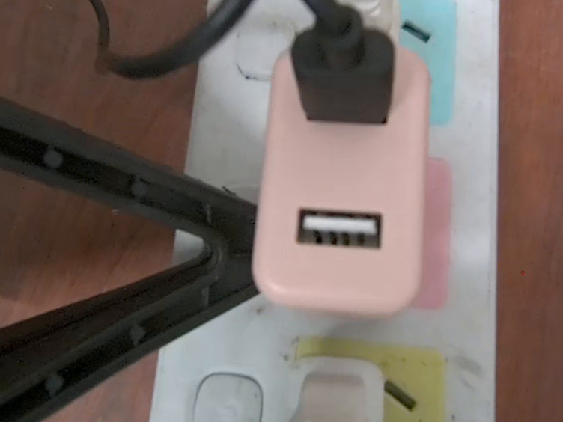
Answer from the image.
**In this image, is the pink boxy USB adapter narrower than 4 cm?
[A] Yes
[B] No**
[A]

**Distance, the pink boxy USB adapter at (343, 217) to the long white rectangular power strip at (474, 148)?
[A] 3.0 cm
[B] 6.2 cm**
[B]

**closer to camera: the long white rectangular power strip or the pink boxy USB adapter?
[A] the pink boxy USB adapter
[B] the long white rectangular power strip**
[A]

